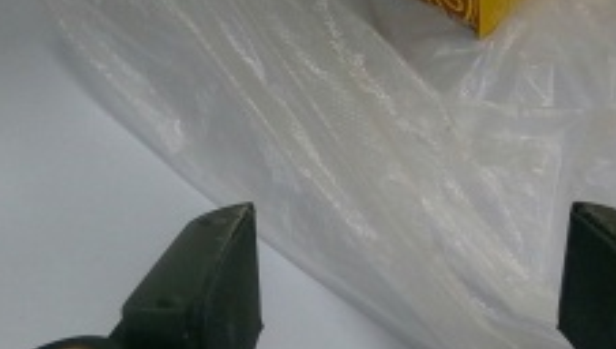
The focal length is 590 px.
So which is further, pixel (197, 257) or pixel (72, 55)? Answer in a sentence. -> My answer is pixel (72, 55).
How far from the camera would you say pixel (456, 312) is in centimetres? Tell me briefly. -> 14.6 cm or so.
which of pixel (44, 282) and pixel (126, 53) does the camera see from farther away
Tell me briefly. -> Pixel (126, 53).
Let me know the depth of pixel (546, 331). (in centimetres) Tell me briefly. -> Somewhere near 13.5 cm.
I'd like the distance from the camera to pixel (609, 287). (in centimetres) Tell me briefly. -> 8.1 cm, roughly.
